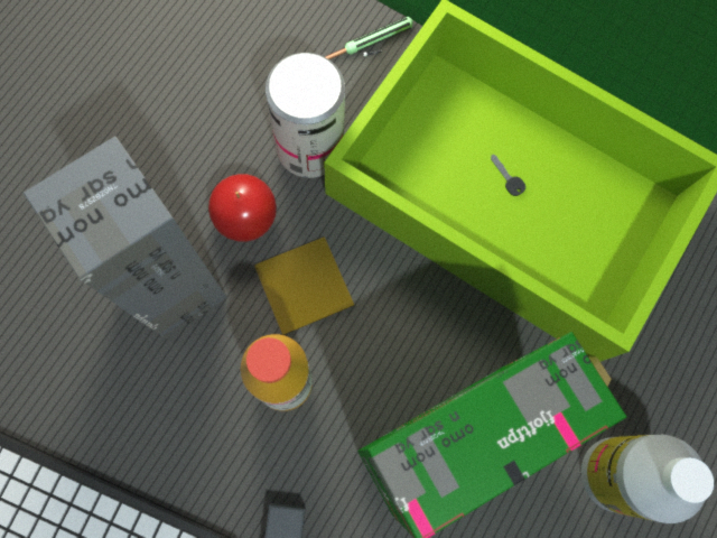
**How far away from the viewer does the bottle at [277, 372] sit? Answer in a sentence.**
The bottle at [277, 372] appears at a camera distance of 47.1 centimetres.

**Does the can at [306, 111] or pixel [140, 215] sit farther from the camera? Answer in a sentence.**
Of the can at [306, 111] and pixel [140, 215], the one sitting further away is the can at [306, 111].

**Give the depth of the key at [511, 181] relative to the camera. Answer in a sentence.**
The camera's distance to the key at [511, 181] comes out to 67.9 centimetres.

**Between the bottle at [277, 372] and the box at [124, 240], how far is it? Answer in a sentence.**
The box at [124, 240] and the bottle at [277, 372] sit about 13.4 centimetres from each other.

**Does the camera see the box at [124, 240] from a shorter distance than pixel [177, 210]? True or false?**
true

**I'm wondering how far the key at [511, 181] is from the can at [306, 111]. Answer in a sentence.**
The Euclidean distance from the can at [306, 111] to the key at [511, 181] measures 22.8 centimetres.

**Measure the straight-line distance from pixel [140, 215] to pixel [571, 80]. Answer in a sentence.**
The segment joining pixel [140, 215] and pixel [571, 80] has a length of 41.2 centimetres.

